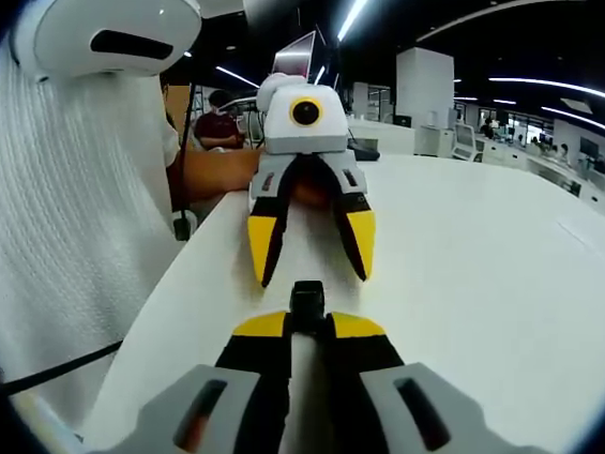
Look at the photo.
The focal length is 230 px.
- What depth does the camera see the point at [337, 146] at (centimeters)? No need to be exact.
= 19
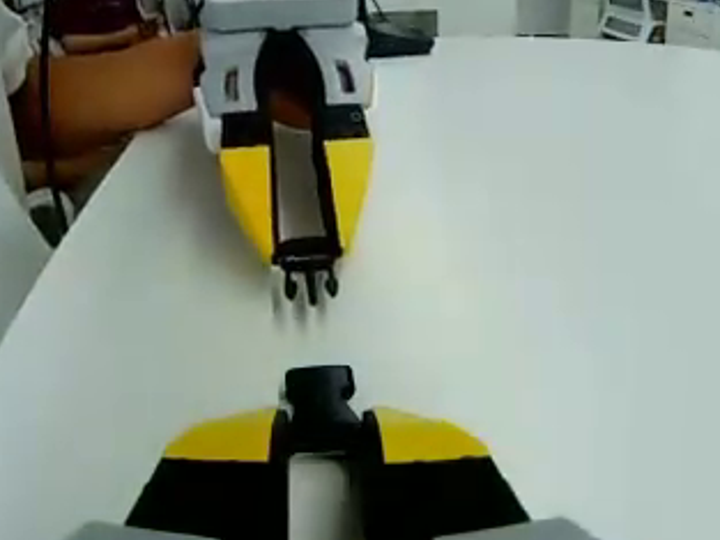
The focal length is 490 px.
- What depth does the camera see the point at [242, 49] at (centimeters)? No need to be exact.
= 20
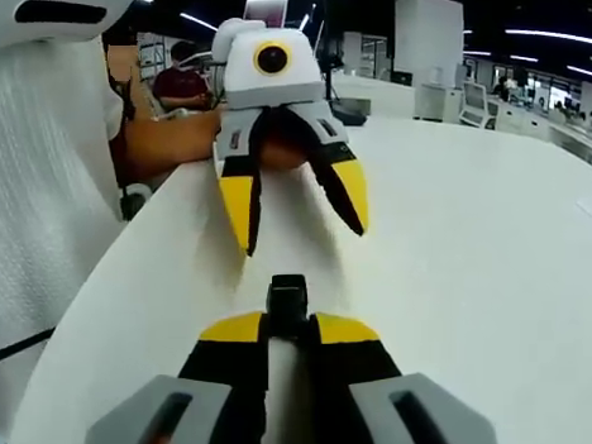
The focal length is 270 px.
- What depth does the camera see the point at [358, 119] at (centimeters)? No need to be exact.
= 51
